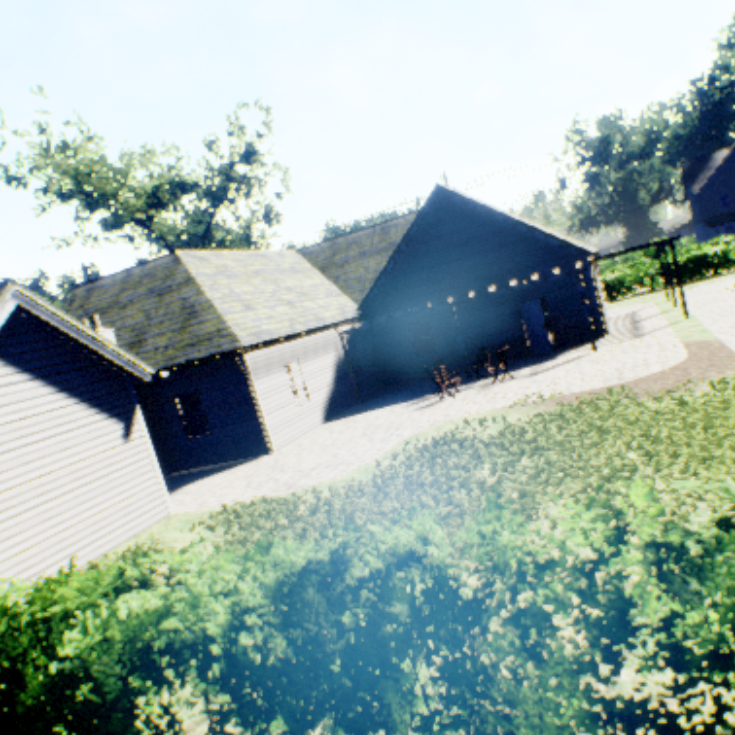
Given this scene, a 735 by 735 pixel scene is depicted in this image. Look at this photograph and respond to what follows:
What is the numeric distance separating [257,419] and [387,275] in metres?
10.5

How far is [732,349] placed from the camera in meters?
15.9

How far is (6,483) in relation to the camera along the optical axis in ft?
39.1

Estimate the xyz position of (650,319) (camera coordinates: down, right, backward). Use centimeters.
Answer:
(-204, 1237, -2644)

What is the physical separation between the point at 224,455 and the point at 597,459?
13500mm

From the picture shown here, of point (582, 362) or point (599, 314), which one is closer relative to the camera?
point (582, 362)

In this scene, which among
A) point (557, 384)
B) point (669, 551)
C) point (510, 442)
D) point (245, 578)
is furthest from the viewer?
point (557, 384)

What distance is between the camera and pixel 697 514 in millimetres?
7162

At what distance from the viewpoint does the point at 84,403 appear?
13.9m

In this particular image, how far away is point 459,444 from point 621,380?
205 inches

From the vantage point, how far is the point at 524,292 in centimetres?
2577

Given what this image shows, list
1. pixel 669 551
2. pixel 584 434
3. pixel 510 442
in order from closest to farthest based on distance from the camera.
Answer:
pixel 669 551, pixel 584 434, pixel 510 442

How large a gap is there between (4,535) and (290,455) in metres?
8.12

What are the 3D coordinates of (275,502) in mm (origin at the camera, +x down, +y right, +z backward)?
(2941, -1965, -13489)

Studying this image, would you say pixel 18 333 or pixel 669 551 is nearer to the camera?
pixel 669 551

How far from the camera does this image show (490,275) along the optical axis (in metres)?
26.2

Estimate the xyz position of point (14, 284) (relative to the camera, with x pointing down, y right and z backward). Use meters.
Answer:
(-1.53, -6.64, -12.35)

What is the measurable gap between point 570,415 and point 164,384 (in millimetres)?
13324

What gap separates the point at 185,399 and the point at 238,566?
16.9 metres

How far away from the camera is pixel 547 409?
49.5ft

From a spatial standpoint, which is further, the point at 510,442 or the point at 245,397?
the point at 245,397

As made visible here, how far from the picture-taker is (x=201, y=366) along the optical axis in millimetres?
20215

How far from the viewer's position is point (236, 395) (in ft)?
65.4
